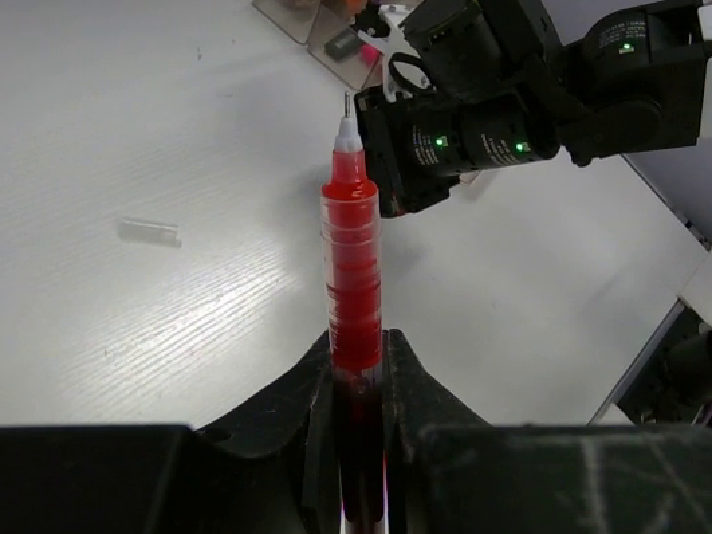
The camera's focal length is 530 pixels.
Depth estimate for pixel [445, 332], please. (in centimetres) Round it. roughly 46 cm
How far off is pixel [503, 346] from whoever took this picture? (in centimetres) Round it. roughly 48 cm
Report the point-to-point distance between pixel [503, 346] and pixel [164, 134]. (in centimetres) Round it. roughly 35 cm
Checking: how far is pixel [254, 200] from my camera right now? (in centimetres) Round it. roughly 46 cm
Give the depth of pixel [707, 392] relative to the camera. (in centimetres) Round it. roughly 49 cm
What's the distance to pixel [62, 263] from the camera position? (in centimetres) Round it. roughly 37 cm
